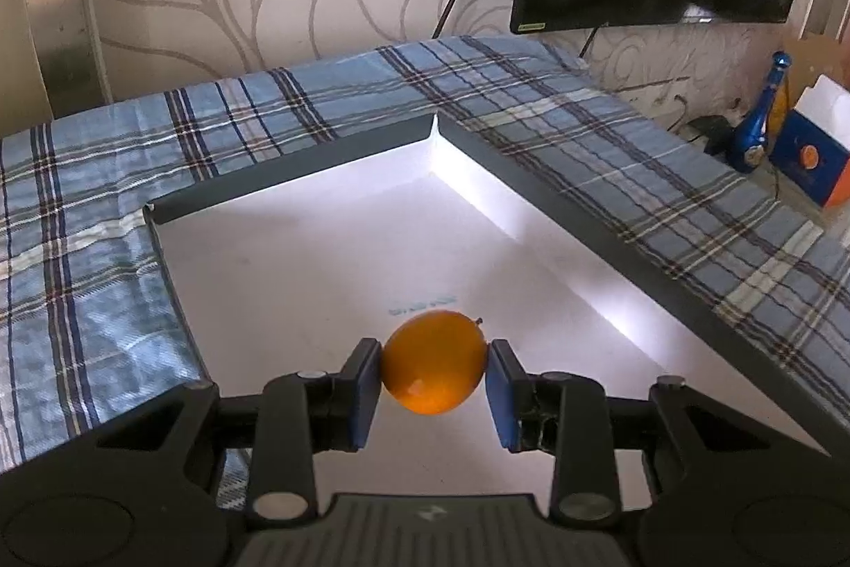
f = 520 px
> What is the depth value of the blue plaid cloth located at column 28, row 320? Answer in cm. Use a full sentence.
Measured from the camera, the blue plaid cloth located at column 28, row 320 is 20.7 cm away.
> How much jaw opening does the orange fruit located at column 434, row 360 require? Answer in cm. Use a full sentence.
The span of the orange fruit located at column 434, row 360 from edge to edge is 3.1 cm.
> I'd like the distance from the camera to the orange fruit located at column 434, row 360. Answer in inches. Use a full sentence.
The camera is separated from the orange fruit located at column 434, row 360 by 5.5 in.
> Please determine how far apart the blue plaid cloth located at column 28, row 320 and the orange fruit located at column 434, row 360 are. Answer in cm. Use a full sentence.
distance from the blue plaid cloth located at column 28, row 320 to the orange fruit located at column 434, row 360 is roughly 22.2 cm
